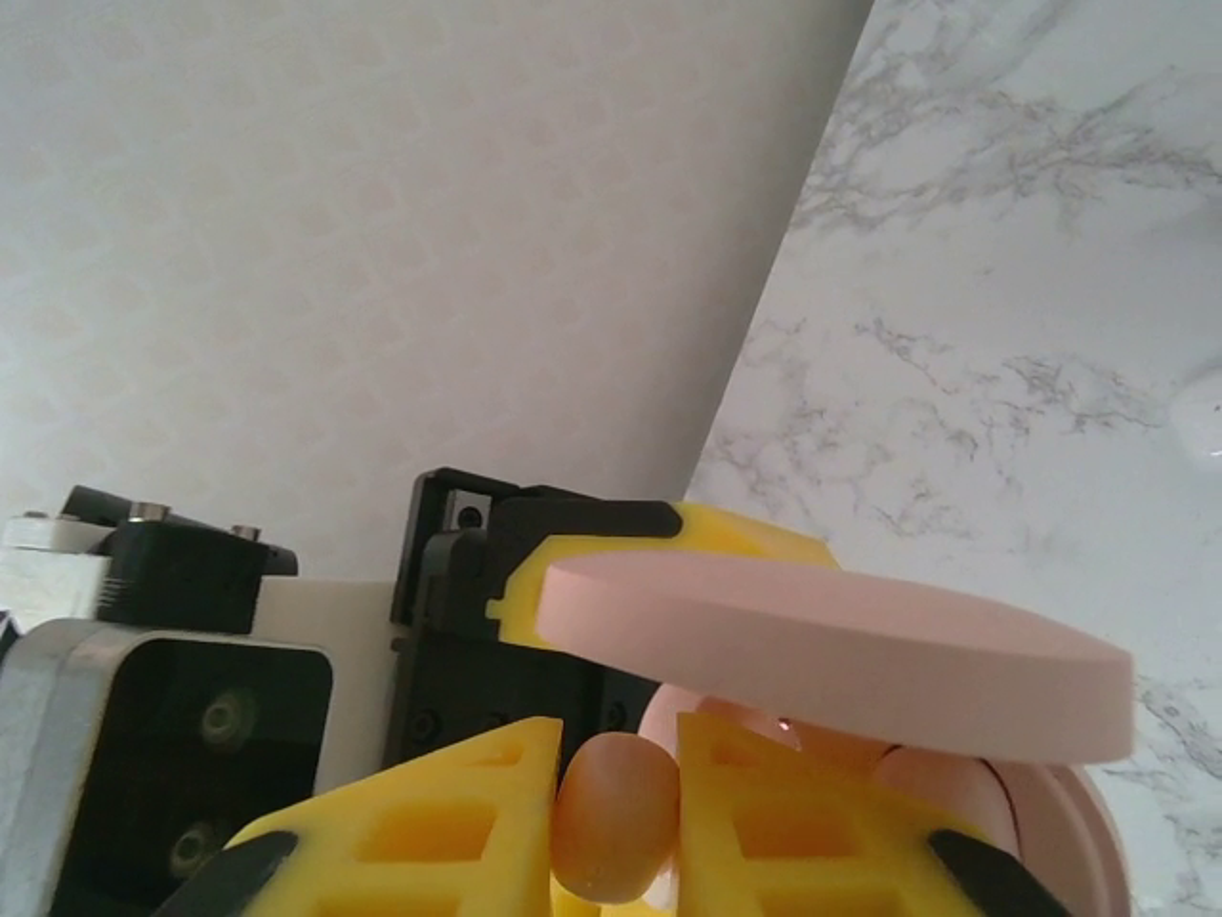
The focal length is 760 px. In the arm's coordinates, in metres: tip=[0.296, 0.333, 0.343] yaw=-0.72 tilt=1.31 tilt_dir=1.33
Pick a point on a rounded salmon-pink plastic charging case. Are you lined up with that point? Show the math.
Rounded salmon-pink plastic charging case: pixel (888, 663)
Spot straight below the gripper: right of the image
Offset right in the image ~ 0.047 m, after correcting for the viewing angle (in raw pixels, the point is left of the landing spot)
Offset up in the image ~ -0.003 m
Image right, in the arm's axes = (cos(yaw), sin(yaw)) = (cos(-0.72), sin(-0.72)) = (0.752, -0.659)
Image up, in the arm's axes = (-sin(yaw), cos(yaw)) = (0.659, 0.752)
Move = offset right * image right + offset up * image up = 0.047 * (0.752, -0.659) + (-0.003) * (0.659, 0.752) = (0.033, -0.033) m
Target = tip + move = (0.296, 0.333) + (0.033, -0.033) = (0.329, 0.300) m
Length of the move = sqrt(0.033**2 + (-0.033)**2) = 0.047 m
Lined up (within 0.02 m)? 0.047 >= 0.02, so no
